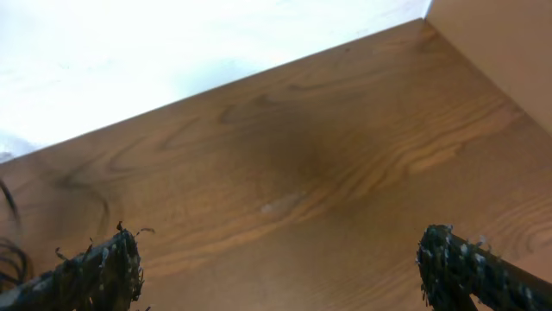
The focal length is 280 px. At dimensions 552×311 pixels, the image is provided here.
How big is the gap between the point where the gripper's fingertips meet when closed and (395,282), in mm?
400

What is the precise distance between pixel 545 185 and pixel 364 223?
309 mm

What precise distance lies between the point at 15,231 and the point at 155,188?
26.4 cm

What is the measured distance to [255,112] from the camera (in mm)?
593

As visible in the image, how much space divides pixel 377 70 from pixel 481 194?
1.049ft

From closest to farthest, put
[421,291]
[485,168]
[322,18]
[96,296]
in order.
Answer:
1. [96,296]
2. [421,291]
3. [485,168]
4. [322,18]

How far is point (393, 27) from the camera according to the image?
68.3 centimetres

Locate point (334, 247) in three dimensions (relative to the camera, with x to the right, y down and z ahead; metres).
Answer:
(0.097, 0.149, 0.447)

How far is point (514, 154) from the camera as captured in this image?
1.621 ft

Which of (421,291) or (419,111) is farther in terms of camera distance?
(419,111)

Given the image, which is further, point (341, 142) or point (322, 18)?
point (322, 18)

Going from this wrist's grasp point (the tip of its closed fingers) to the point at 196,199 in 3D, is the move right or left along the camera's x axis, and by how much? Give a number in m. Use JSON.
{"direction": "left", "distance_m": 0.140}

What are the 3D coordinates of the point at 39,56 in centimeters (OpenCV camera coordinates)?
(-37.4, -15.6, 44.2)

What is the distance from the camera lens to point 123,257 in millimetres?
84

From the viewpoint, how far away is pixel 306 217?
0.476 meters

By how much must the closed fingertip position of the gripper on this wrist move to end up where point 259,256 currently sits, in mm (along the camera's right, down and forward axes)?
(-23, 129, 357)

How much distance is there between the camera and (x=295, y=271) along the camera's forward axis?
1.429ft

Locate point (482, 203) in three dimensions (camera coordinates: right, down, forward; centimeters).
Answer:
(34.6, 8.1, 45.8)

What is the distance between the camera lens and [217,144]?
22.16 inches

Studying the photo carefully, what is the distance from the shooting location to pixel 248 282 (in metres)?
0.435

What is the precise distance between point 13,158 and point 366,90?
2.494 feet

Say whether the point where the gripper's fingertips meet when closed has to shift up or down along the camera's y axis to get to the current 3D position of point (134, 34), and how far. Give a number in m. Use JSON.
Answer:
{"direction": "up", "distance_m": 0.237}

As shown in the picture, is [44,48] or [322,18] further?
[322,18]

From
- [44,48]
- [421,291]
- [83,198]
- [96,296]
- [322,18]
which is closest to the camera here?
[96,296]

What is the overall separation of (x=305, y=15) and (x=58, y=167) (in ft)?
1.952

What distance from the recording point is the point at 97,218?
0.508 meters

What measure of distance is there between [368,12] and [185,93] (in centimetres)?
44.6
